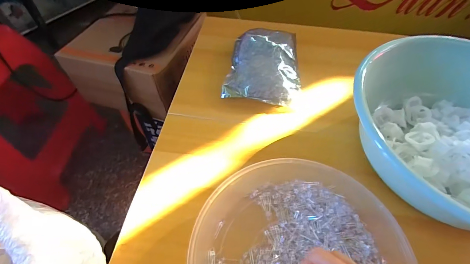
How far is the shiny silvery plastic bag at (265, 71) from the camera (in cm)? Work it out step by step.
Edges: (221, 86), (301, 86)
Physical size ≈ 14.6 cm
Apparent size = 301 − 221 = 80 px
Focal length ≈ 260 px
Distance from the camera = focal length × physical size ÷ apparent size = 260 × 14.6 ÷ 80 = 47.5 cm
